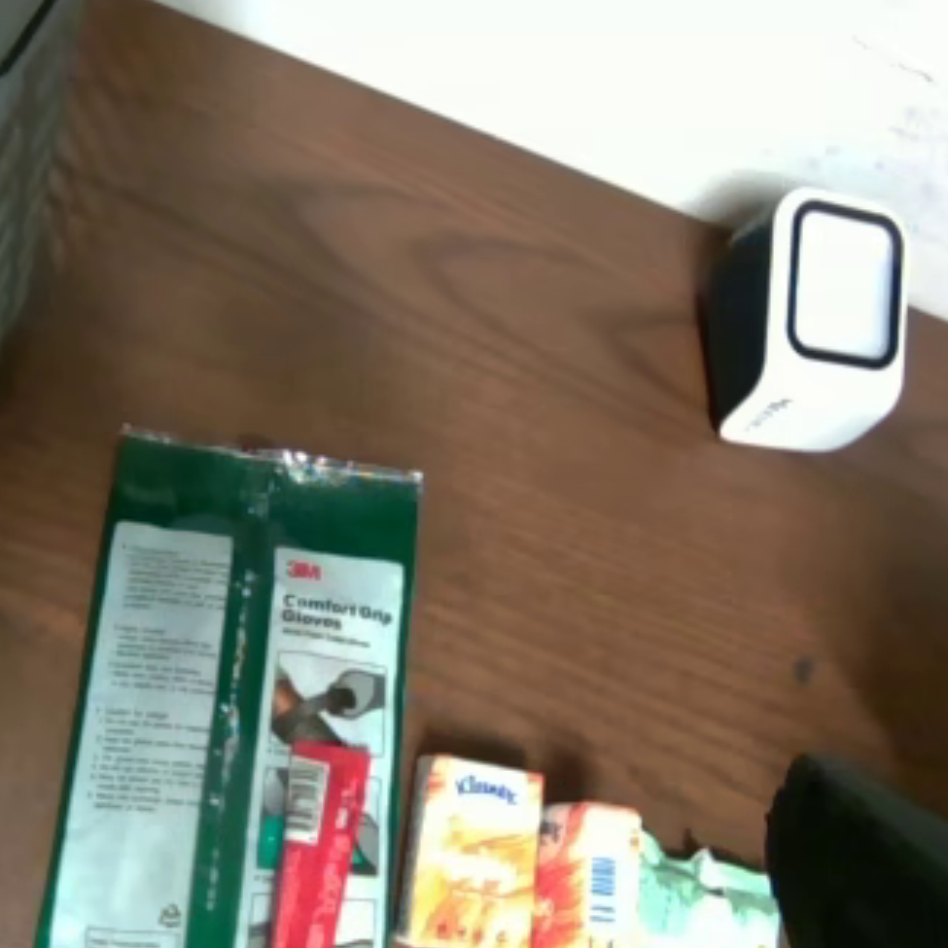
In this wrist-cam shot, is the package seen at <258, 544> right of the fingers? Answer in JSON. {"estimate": false}
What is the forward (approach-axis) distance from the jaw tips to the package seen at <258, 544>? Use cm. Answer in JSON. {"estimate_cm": 29.5}
